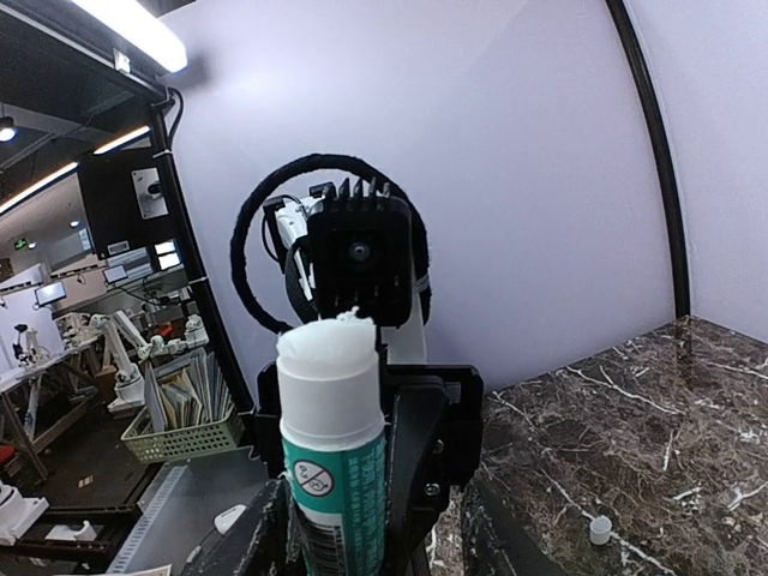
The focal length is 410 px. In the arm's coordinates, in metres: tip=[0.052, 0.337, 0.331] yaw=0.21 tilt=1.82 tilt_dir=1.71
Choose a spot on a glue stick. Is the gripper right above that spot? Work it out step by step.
Glue stick: pixel (331, 423)
Spot straight below the gripper: (374, 497)
Gap right in the picture ≈ -0.001 m
Gap up in the picture ≈ -0.011 m, after correcting for the viewing angle (in raw pixels, the point is above the landing spot)
Picture right, in the arm's axes = (cos(yaw), sin(yaw)) = (cos(0.21), sin(0.21)) = (0.978, 0.208)
Picture up, in the arm's axes = (-sin(yaw), cos(yaw)) = (-0.208, 0.978)
Move = gap right · picture right + gap up · picture up = -0.001 · (0.978, 0.208) + (-0.011) · (-0.208, 0.978) = (0.001, -0.011) m
Target = tip + move = (0.052, 0.337) + (0.001, -0.011) = (0.053, 0.326) m
Length of the move = √(0.001² + (-0.011)²) = 0.011 m
Lined up (within 0.02 m)? 0.011 < 0.02, so yes
